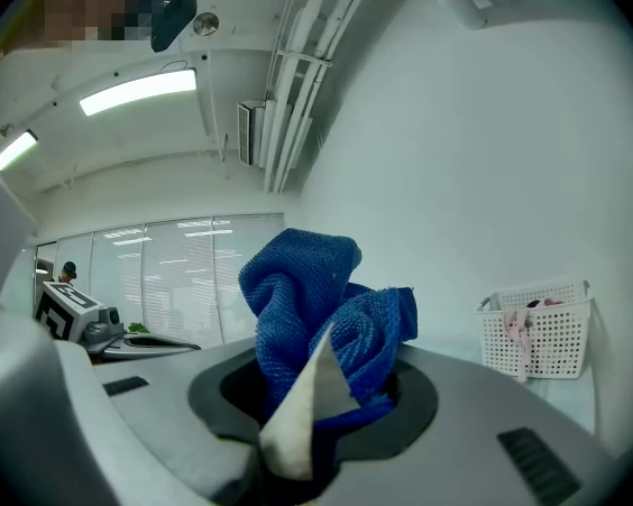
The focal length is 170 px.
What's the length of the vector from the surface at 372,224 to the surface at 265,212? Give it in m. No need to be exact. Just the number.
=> 1.8
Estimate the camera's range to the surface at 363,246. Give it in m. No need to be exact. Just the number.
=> 1.2
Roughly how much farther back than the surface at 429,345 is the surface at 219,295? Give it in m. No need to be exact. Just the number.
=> 1.3
